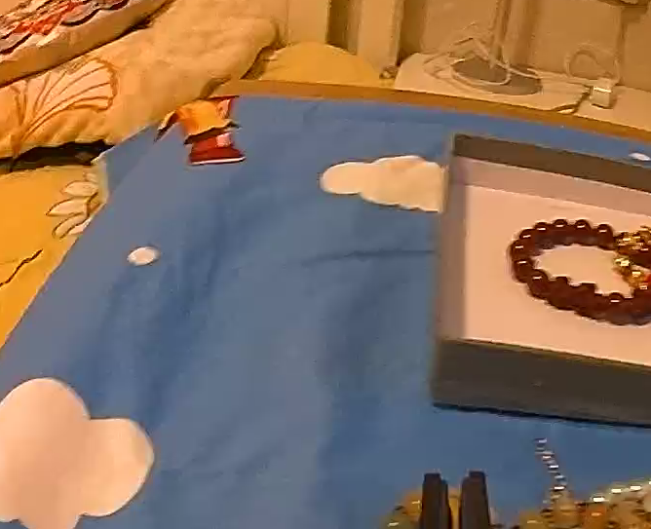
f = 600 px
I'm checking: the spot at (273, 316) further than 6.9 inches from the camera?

yes

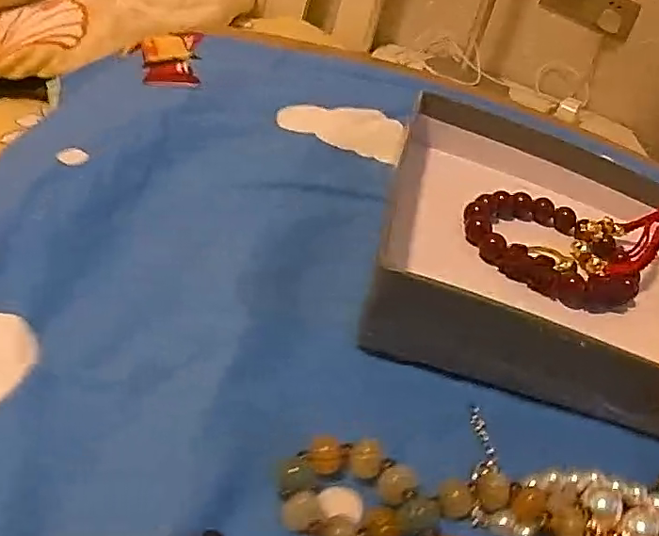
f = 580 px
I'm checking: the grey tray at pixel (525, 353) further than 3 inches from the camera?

yes

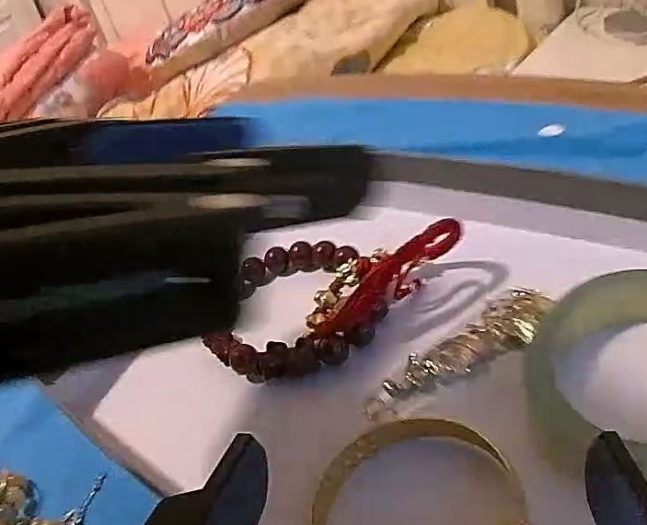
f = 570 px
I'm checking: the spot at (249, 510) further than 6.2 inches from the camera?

no

